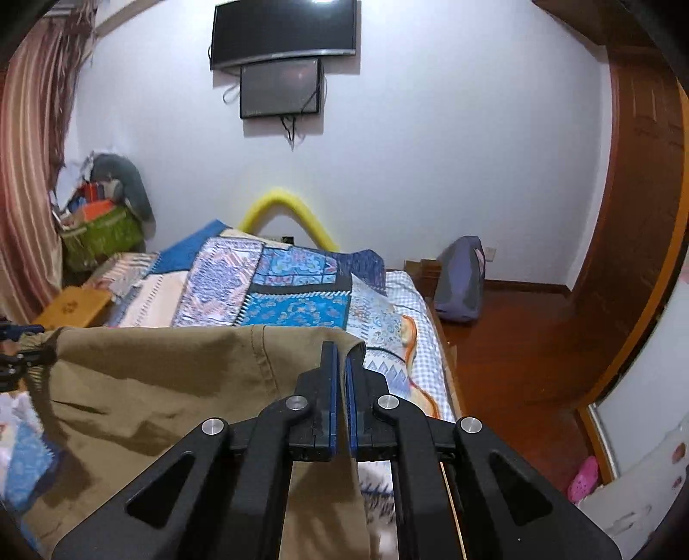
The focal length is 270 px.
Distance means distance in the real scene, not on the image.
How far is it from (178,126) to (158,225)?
699 mm

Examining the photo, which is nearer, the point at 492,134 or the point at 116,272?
the point at 116,272

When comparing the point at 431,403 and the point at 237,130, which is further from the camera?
the point at 237,130

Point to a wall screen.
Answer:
(280, 86)

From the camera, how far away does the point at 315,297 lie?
1.795ft

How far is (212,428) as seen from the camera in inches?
2.55

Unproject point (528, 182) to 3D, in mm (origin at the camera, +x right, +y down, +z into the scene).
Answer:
(1143, -619, 1189)

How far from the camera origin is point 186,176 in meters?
1.33

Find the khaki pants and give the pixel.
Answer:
(172, 388)

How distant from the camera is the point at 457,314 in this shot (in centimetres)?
124.2

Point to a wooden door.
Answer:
(646, 216)

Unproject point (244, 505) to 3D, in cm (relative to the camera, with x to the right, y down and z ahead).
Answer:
(-2.0, 4.9, 4.2)

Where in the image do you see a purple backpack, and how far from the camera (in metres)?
(461,284), 1.274 metres

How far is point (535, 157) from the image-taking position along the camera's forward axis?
109.7 centimetres

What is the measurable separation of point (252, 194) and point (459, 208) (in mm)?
1175

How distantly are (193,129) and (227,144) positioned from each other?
0.26m

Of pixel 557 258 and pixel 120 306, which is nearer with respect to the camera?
pixel 120 306

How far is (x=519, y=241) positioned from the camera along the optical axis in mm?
1406

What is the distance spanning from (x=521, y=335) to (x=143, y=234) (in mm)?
2522

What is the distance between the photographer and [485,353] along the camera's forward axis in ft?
3.68

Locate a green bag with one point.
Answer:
(99, 237)

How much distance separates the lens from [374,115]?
111.9cm
